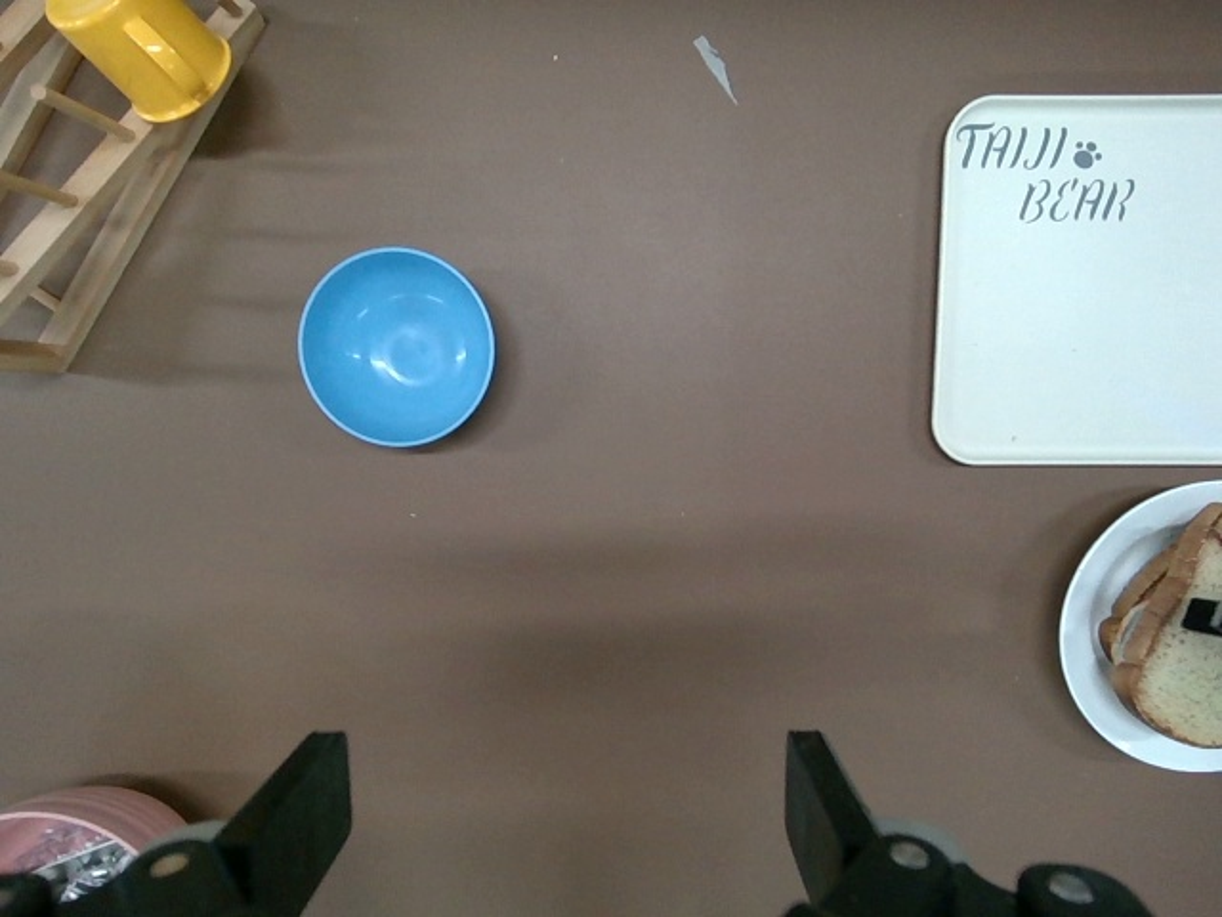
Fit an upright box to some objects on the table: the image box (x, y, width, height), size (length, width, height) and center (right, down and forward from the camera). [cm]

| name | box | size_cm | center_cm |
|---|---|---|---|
| blue bowl | [298, 248, 197, 199] | [13.5, 13.1, 4.4] | [-15.1, -7.9, 53.7] |

